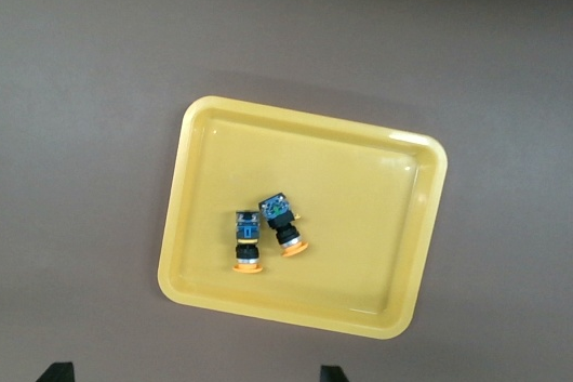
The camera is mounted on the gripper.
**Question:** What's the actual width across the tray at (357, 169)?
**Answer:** Maybe 33.4 cm.

